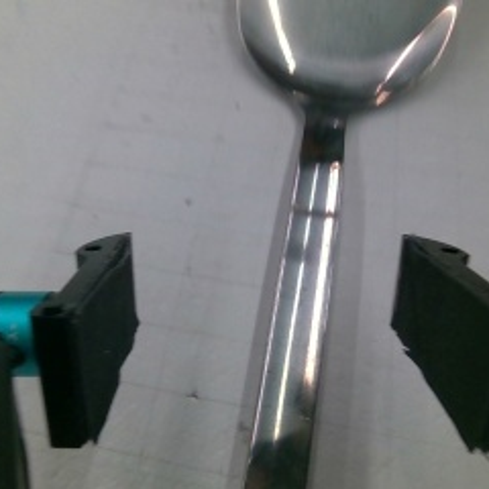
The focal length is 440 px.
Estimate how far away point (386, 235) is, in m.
0.162
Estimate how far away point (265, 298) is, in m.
0.152
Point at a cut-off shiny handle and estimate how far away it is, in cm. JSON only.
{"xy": [280, 445], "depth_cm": 13.1}
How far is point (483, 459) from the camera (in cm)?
13.0
